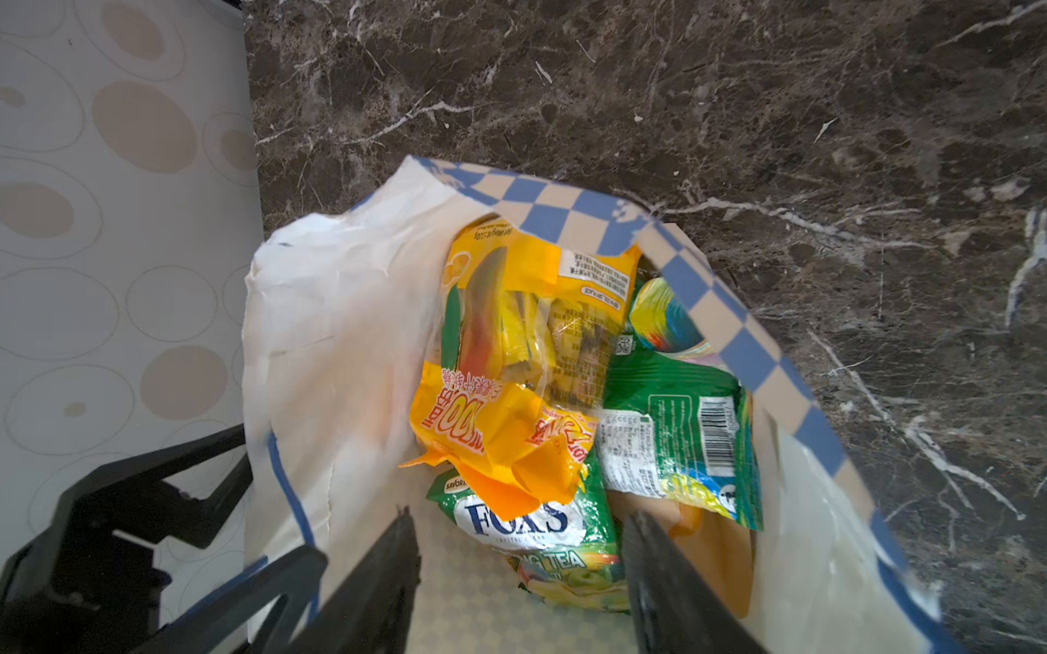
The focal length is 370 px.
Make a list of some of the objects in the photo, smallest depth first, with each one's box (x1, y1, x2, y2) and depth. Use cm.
1. green candy bag: [596, 347, 763, 530]; 19.1 cm
2. orange snack packet: [404, 217, 640, 520]; 20.3 cm
3. green candy bag: [426, 453, 629, 611]; 21.4 cm

